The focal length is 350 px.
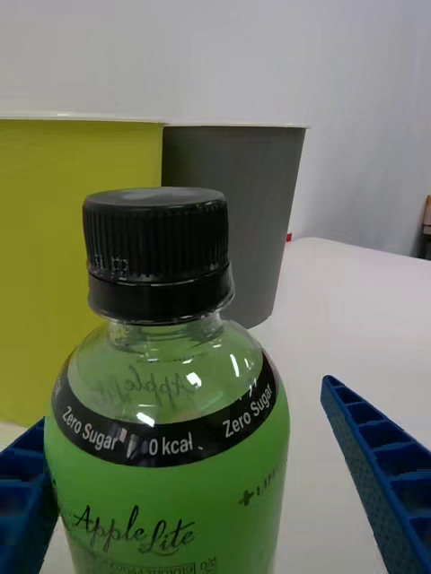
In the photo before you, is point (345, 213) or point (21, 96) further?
point (345, 213)

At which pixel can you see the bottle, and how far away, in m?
(171, 430), 0.074 m

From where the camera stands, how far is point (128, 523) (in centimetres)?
7.3

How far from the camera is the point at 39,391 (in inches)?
10.40

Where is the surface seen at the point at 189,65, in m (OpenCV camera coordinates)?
(-0.034, -0.302, 0.472)

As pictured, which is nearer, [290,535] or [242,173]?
[290,535]

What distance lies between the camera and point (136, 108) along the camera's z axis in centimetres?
43.2

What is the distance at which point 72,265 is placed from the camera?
0.226 m

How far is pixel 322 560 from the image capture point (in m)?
0.196

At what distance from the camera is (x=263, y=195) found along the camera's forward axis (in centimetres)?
36.0

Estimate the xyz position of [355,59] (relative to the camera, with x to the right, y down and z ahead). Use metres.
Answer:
(0.312, -0.509, 0.774)

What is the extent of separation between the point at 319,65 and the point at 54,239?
2.266 feet

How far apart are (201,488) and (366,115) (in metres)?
1.019

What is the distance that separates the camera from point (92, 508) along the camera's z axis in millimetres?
75

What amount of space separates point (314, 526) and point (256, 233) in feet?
0.865

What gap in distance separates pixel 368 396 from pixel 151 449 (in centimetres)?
30.2

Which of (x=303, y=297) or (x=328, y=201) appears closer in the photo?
(x=303, y=297)

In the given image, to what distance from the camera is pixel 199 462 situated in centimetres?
7.4
